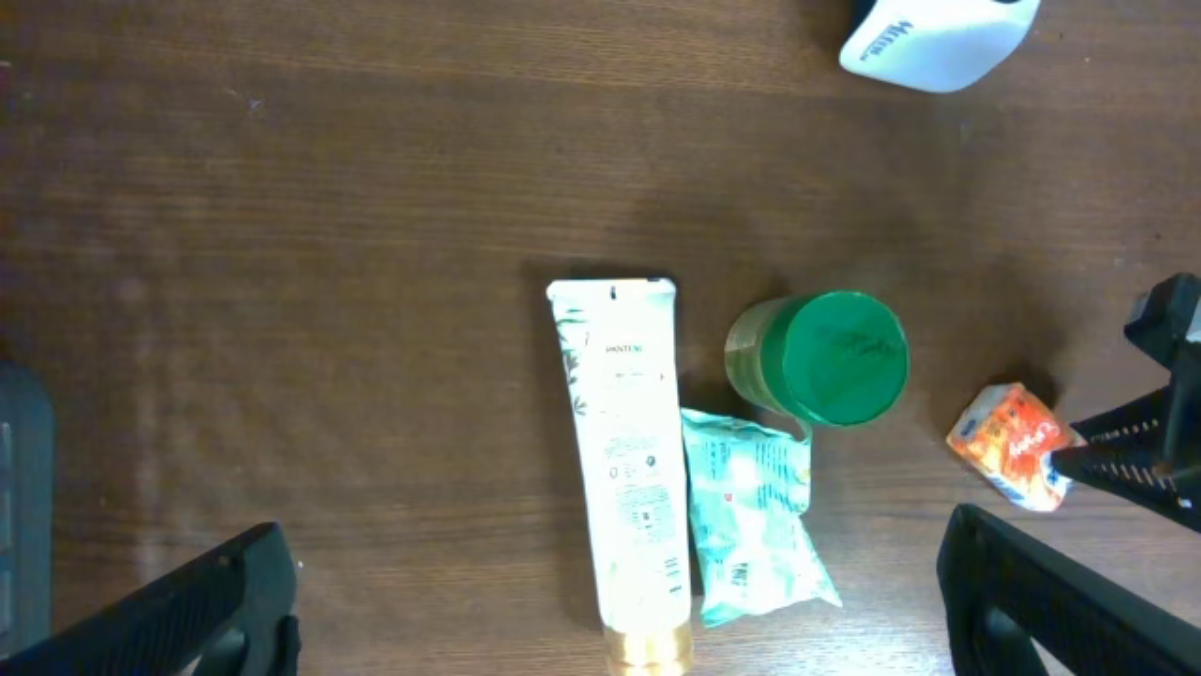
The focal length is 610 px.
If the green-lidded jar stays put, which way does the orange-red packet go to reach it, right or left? left
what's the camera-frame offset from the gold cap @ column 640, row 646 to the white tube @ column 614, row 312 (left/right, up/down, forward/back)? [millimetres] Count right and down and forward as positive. (-13, -175, 25)
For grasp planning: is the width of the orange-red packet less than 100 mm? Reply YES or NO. YES.
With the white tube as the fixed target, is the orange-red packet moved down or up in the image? up
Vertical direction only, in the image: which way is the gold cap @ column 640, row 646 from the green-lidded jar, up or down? down
